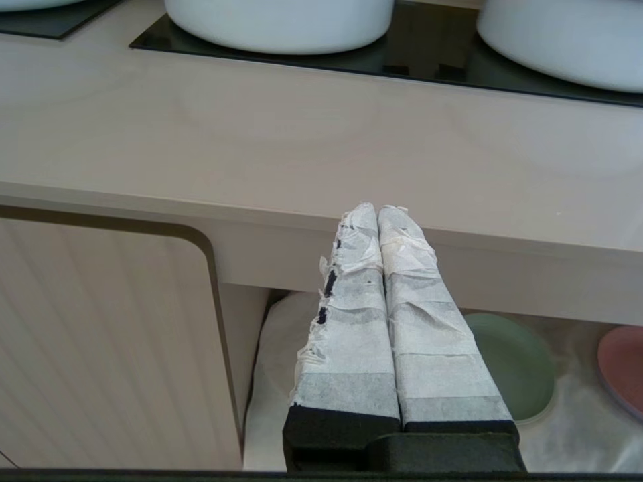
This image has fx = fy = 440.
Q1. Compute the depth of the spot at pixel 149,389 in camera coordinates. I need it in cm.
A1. about 51.8 cm

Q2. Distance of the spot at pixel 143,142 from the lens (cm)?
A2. about 38.2 cm

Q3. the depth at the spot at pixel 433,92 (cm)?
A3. about 50.2 cm

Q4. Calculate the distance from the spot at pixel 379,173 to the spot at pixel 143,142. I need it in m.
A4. about 0.204 m

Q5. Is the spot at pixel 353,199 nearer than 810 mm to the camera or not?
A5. yes

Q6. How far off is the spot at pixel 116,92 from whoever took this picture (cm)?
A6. about 44.4 cm

